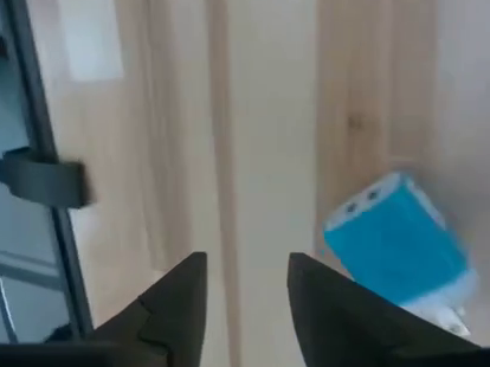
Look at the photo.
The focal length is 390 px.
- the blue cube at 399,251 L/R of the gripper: Right.
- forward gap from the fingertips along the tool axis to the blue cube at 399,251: 0.4 inches.
